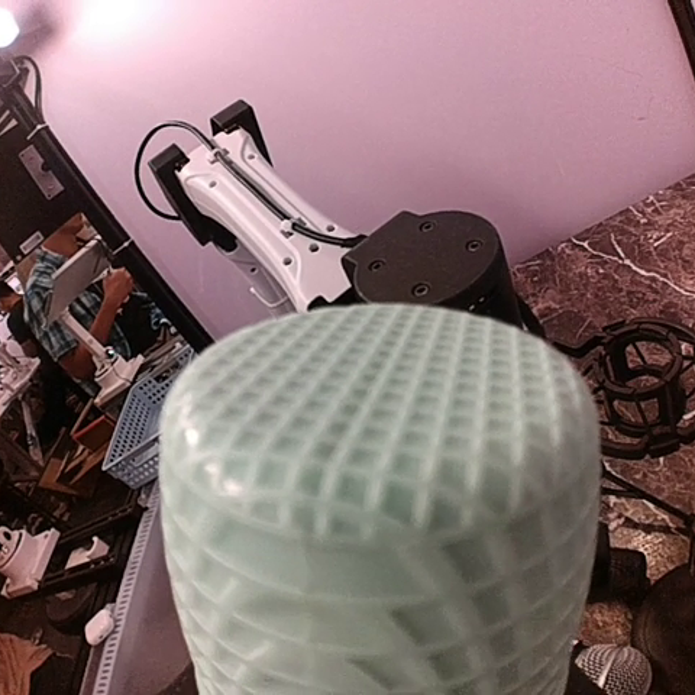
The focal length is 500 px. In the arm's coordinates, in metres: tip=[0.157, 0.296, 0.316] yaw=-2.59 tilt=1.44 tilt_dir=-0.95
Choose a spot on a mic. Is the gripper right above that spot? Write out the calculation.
Mic: pixel (618, 669)
Where the gripper would land: below the image
Error right in the image ≈ 0.035 m
Error up in the image ≈ 0.045 m
Image right, in the arm's axes = (cos(yaw), sin(yaw)) = (cos(-2.59), sin(-2.59)) = (-0.852, -0.524)
Image up, in the arm's axes = (-sin(yaw), cos(yaw)) = (0.524, -0.852)
Move = error right * image right + error up * image up = 0.035 * (-0.852, -0.524) + 0.045 * (0.524, -0.852) = (-0.006, -0.057) m
New position = tip + move = (0.157, 0.296) + (-0.006, -0.057) = (0.151, 0.239) m
Distance to move = sqrt((-0.006)^2 + (-0.057)^2) = 0.057 m
Lined up (within 0.02 m)? 0.057 >= 0.02, so no
